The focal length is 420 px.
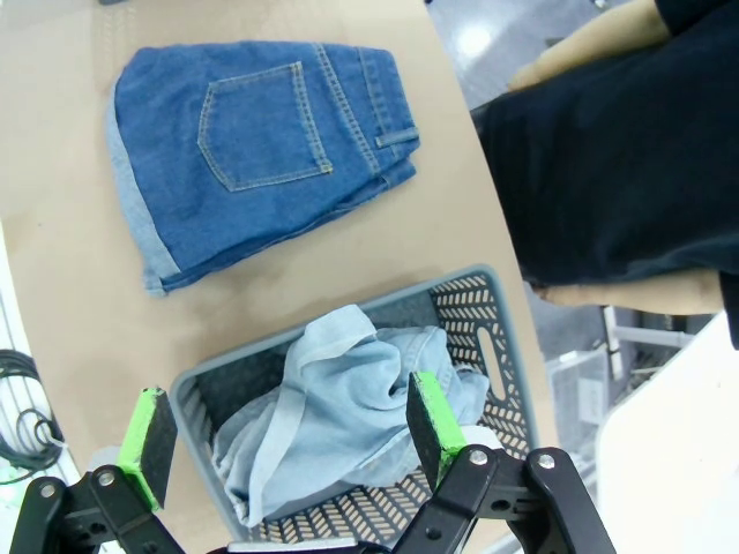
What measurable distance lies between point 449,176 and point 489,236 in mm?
93

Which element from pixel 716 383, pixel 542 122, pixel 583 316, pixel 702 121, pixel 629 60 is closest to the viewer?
pixel 702 121

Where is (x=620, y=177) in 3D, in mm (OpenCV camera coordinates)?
(298, -128, 422)

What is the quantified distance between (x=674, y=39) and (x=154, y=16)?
0.615m

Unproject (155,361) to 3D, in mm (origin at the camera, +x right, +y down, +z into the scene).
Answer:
(-229, 82, 398)

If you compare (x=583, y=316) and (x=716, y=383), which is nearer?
(x=716, y=383)

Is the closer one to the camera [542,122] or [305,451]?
[305,451]

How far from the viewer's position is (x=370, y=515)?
1.212 ft

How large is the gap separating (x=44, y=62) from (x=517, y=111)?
0.660 meters

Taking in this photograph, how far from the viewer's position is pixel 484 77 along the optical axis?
1.504 m

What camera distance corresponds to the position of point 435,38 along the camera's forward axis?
0.504m

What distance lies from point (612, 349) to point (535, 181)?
4.532 feet

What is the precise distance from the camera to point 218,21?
41.5 cm

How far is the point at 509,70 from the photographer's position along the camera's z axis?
1.548 meters

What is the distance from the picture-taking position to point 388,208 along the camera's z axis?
1.568 feet

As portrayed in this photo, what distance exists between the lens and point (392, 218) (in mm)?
479

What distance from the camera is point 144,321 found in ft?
1.298

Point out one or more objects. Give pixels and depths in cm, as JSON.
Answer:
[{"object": "pale denim", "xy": [336, 417], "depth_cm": 30.9}]
